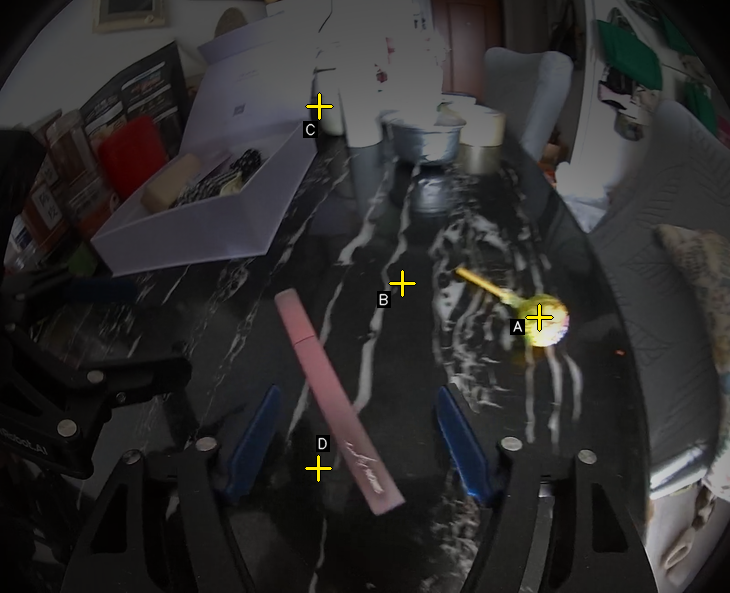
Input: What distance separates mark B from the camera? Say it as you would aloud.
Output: eighteen centimetres
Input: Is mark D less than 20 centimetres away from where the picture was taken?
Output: yes
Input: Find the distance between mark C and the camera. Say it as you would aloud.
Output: thirty-five centimetres
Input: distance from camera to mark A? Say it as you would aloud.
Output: twelve centimetres
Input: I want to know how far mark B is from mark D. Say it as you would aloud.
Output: twelve centimetres
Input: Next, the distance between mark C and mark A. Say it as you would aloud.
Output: forty-two centimetres
